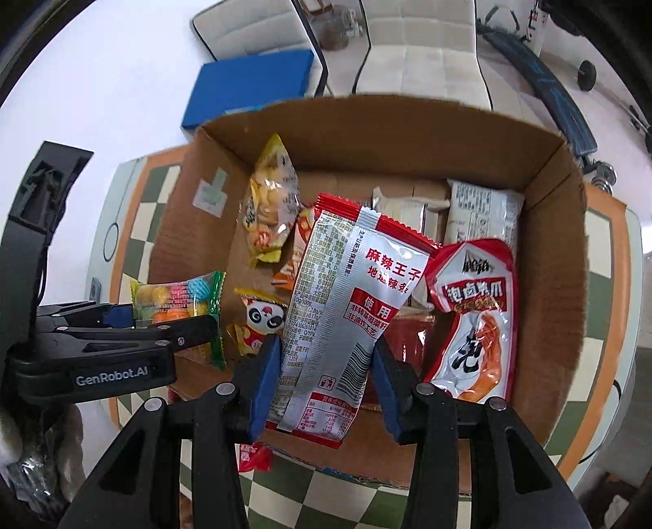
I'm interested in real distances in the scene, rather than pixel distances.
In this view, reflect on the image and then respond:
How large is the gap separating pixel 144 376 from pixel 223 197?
222mm

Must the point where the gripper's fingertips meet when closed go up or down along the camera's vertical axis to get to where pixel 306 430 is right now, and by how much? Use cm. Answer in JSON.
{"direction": "down", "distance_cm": 4.2}

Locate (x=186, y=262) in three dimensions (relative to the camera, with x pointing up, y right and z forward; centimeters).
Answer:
(1.4, -13.6, 22.6)

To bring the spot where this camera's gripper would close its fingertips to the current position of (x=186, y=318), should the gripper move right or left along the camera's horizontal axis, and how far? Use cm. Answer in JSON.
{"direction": "left", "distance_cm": 7.9}

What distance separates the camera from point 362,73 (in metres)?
0.59

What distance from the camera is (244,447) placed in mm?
219

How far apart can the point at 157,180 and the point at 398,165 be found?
42.6cm

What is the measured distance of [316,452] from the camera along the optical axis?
0.13m

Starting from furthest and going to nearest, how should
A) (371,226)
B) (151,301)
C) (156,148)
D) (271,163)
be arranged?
(156,148) → (271,163) → (151,301) → (371,226)

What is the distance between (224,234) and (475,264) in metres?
0.25

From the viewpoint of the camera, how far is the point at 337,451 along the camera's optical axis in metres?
0.14

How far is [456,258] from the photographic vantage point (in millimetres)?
171

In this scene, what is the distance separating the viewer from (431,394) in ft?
0.24

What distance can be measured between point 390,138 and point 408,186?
0.06m

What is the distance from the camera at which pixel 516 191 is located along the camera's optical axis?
0.17 meters

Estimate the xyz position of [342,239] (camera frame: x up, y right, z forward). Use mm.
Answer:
(15, 8, 100)

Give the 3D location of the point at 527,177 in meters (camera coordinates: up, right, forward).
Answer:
(0.083, 0.171, 0.147)

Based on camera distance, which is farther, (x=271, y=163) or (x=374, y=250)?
(x=271, y=163)

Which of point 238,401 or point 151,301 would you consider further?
point 151,301

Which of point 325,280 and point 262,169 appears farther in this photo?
point 262,169

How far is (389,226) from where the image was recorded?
10.3 centimetres

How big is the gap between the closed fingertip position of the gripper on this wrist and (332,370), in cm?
2.2

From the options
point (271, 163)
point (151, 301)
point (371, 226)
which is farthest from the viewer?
point (271, 163)

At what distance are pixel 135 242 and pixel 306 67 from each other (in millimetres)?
661

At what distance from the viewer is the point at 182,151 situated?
1.176ft

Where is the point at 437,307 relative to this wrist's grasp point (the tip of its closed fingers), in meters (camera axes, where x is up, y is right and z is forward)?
(0.013, 0.084, 0.045)

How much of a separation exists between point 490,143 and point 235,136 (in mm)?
225
